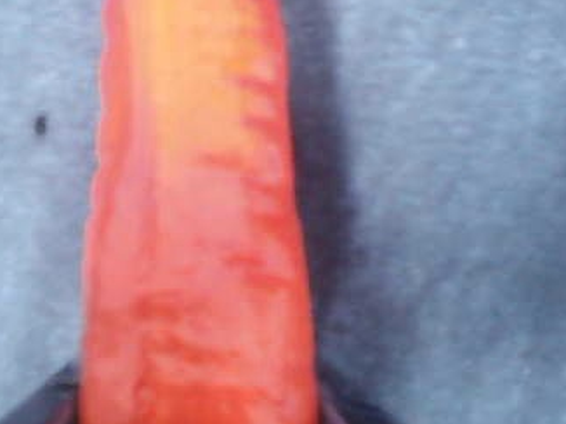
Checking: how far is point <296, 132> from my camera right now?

about 14.0 cm

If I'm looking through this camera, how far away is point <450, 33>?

about 13.9 cm

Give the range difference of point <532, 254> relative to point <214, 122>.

about 2.9 cm

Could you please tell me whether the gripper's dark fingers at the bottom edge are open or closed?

Open, with fingers apart

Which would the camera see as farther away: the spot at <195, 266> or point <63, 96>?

point <63, 96>

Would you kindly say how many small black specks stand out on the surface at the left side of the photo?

There is one small black speck on the left.

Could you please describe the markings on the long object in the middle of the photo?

It has uneven, darker red streaks running mostly across it.

